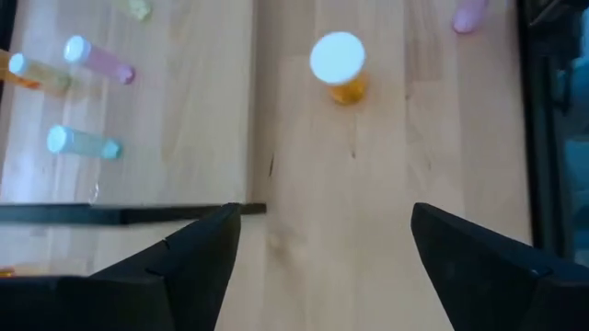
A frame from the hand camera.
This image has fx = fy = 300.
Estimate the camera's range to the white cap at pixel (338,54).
247 millimeters

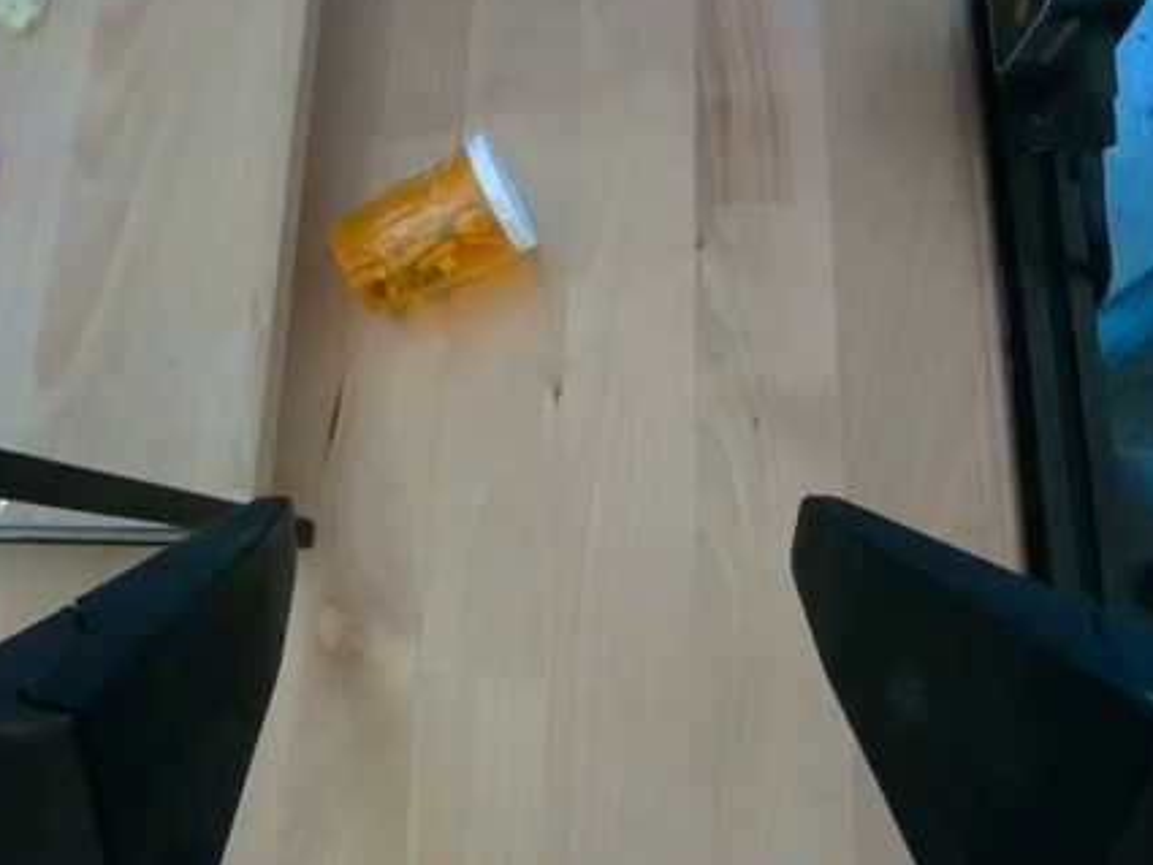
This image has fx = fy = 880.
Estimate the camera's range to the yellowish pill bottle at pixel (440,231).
314 millimeters

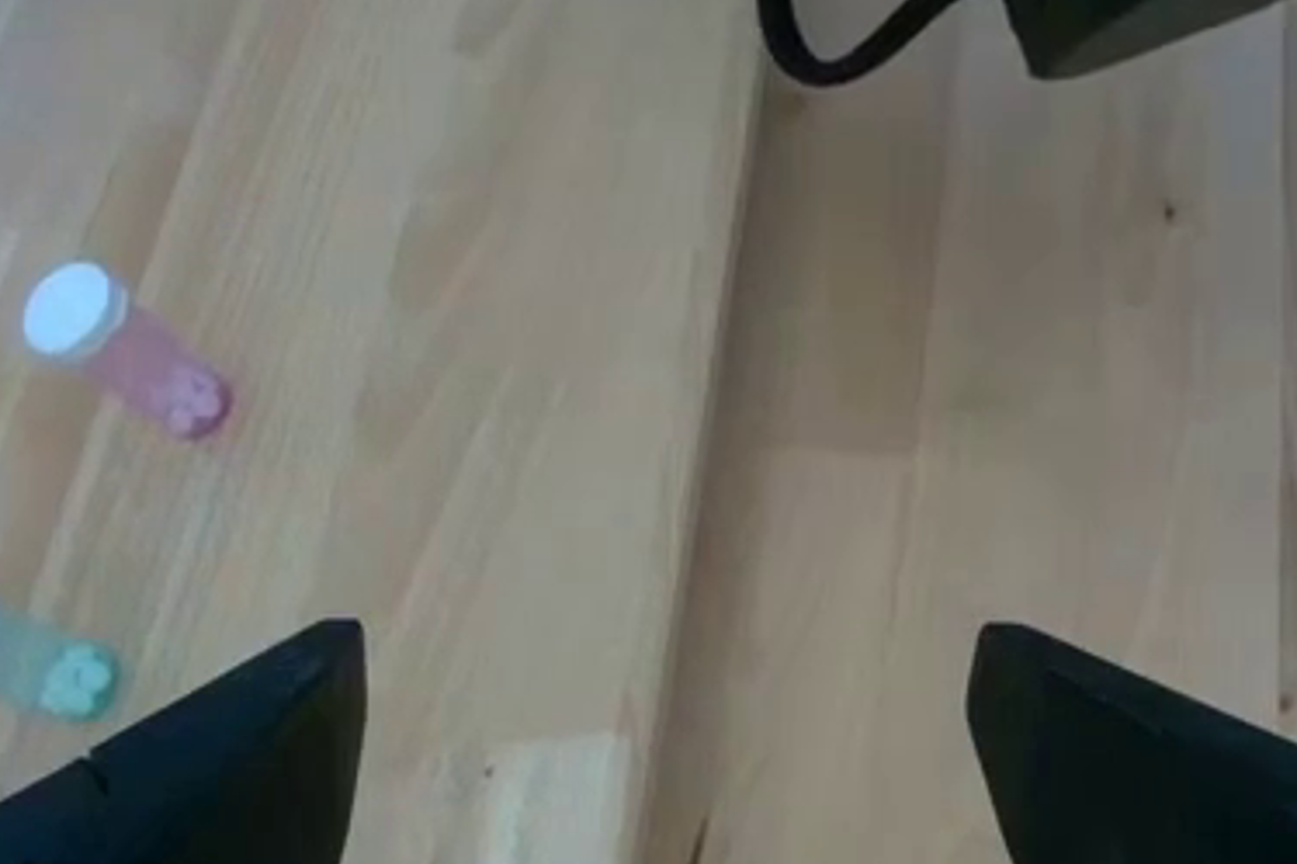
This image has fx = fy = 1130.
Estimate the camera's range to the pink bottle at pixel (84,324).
291 millimeters

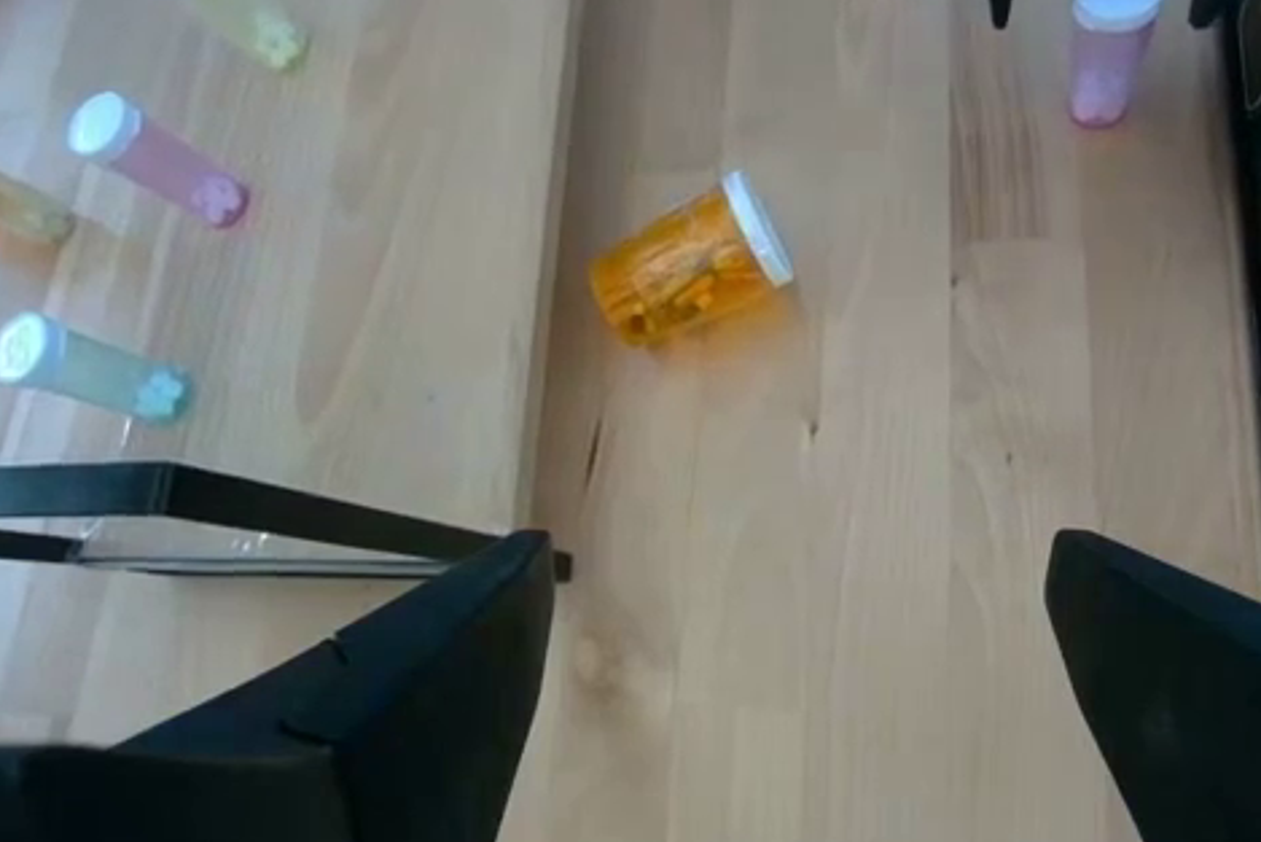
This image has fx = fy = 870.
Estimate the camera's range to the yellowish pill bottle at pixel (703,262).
313 millimeters

